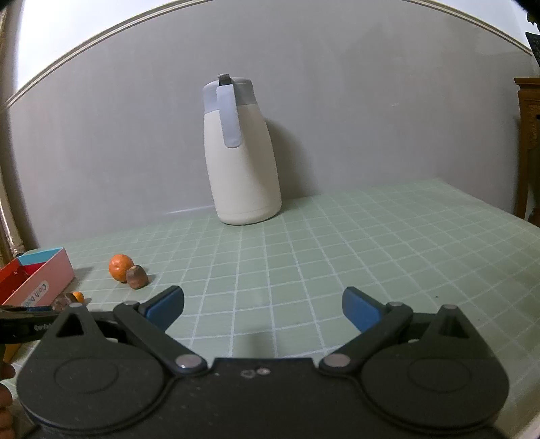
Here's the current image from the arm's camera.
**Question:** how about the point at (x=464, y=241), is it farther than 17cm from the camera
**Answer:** yep

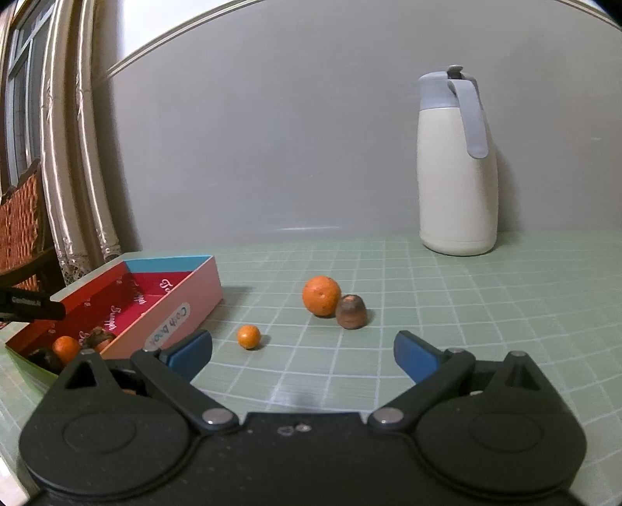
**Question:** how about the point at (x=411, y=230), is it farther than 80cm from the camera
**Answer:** nope

